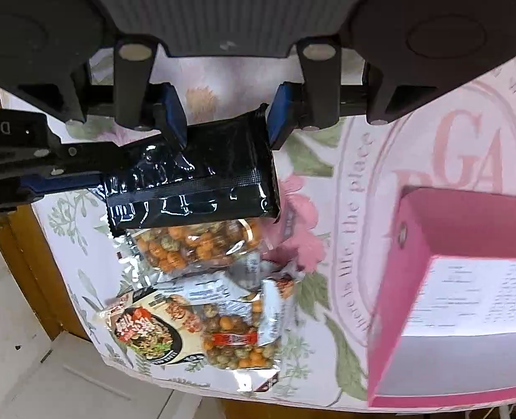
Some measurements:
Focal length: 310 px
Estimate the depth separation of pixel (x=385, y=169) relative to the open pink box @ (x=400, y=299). Approx. 0.036 metres.
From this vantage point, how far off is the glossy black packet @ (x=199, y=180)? Approx. 0.160 metres.
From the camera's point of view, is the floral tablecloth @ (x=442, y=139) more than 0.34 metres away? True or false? False.
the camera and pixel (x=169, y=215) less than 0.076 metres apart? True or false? False.
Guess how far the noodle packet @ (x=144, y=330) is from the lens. Approx. 0.392 metres.
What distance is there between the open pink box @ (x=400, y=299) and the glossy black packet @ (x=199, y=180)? Approx. 0.184 metres.
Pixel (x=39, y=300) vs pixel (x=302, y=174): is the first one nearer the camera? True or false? False.
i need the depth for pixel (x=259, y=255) Approx. 0.328 metres.
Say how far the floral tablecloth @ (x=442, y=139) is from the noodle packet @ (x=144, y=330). Approx. 0.424 metres.
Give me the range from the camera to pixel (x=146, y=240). Approx. 0.308 metres.
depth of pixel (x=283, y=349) Approx. 0.407 metres.
